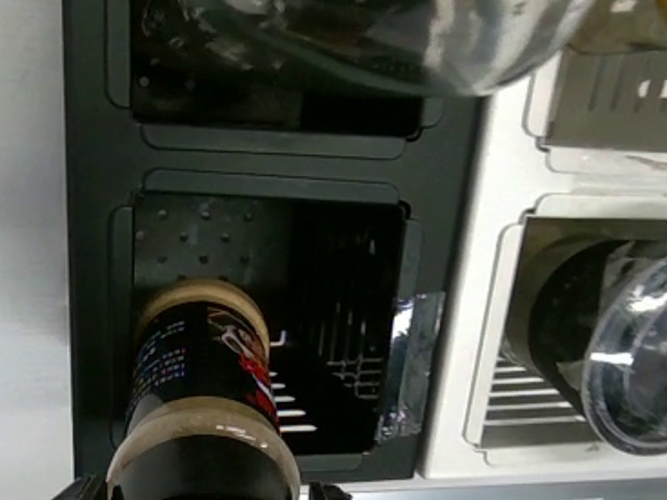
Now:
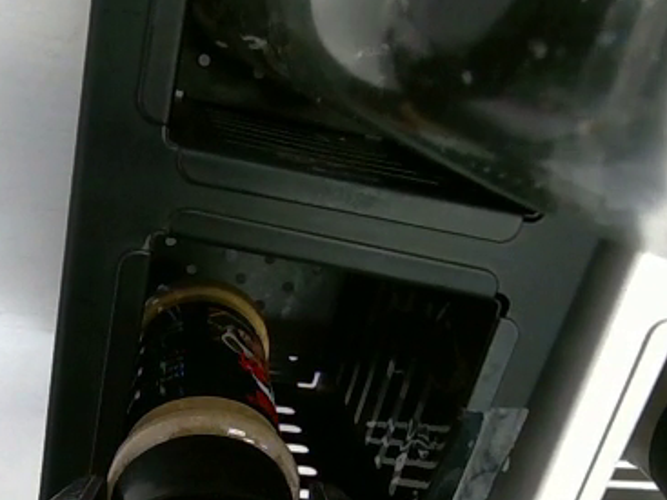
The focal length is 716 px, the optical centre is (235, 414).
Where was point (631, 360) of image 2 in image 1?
[494, 261]
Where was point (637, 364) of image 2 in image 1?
[499, 263]
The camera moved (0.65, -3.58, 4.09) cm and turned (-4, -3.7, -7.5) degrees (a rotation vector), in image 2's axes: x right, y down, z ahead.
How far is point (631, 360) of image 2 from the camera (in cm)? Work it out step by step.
Match in image 1: (494, 261)
Lens distortion: small
With the camera's turn undone = (494, 261) rotated by (4, 3.7, 7.5) degrees = (574, 243)
Disparity in y = 243 - 360 = -117 px
Pixels from centre = 243 - 414 = -171 px
Depth = (focal length * move down - pixels from centre * move ahead) / disparity = (716 * (-3.58) - (-171) * 4.09) / (-117) = (-2563.28 - (-699.39)) / (-117) = -1863.89 / (-117) = 15.9 cm
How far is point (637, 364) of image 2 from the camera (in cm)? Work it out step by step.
Match in image 1: (499, 263)
Lens distortion: small
With the camera's turn undone = (499, 263) rotated by (4, 3.7, 7.5) degrees = (579, 246)
Disparity in y = 246 - 364 = -118 px
Pixels from centre = 246 - 414 = -168 px
Depth = (focal length * move down - pixels from centre * move ahead) / disparity = (716 * (-3.58) - (-168) * 4.09) / (-118) = (-2563.28 - (-687.12)) / (-118) = -1876.16 / (-118) = 15.9 cm
